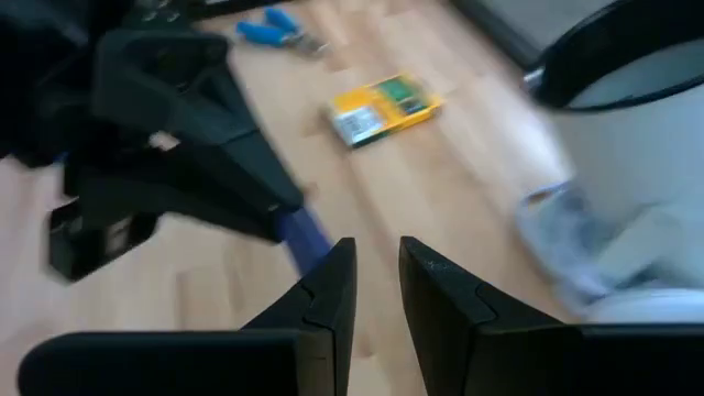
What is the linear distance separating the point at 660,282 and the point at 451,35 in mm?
384

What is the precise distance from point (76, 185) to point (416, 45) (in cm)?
42.9

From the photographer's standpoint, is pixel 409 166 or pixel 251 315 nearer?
pixel 251 315

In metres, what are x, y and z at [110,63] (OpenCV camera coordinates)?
(-0.079, -0.043, 0.117)

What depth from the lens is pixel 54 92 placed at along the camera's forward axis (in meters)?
0.124

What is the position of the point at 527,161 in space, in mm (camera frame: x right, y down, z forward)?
(173, -33, 348)

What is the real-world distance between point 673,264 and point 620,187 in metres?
0.064

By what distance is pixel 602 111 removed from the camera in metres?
0.159

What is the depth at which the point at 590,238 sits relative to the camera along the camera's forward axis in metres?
0.257

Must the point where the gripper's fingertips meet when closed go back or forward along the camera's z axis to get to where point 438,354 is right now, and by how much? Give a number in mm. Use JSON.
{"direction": "back", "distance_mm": 29}

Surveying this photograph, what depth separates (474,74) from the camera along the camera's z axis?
1.414 ft

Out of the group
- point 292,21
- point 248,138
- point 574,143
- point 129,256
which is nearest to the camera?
point 248,138

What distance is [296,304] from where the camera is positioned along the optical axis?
2.62 inches

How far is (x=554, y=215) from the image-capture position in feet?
0.911

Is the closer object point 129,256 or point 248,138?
point 248,138

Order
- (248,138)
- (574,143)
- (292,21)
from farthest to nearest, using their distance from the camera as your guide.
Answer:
(292,21)
(574,143)
(248,138)

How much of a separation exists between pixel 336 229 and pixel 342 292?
9.49 inches

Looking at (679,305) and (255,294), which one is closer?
(679,305)

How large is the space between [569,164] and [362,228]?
164mm

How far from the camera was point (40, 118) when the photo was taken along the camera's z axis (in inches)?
4.87

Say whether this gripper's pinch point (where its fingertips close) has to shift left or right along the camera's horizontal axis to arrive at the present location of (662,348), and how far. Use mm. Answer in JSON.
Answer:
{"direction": "right", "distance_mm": 21}

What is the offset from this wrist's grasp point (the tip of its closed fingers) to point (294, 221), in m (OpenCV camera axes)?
(-0.032, -0.008, 0.029)

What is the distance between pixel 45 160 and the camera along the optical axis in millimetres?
136

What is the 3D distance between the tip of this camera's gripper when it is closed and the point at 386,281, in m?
0.181

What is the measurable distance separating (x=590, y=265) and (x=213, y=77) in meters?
0.250

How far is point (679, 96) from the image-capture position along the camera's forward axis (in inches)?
5.51

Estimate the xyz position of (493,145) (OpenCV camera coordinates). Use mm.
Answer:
(145, -50, 361)
